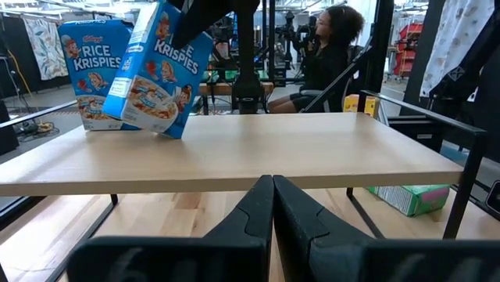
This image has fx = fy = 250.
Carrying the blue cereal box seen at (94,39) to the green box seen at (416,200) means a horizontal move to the right in the frame.
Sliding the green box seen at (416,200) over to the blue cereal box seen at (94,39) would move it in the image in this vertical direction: up.
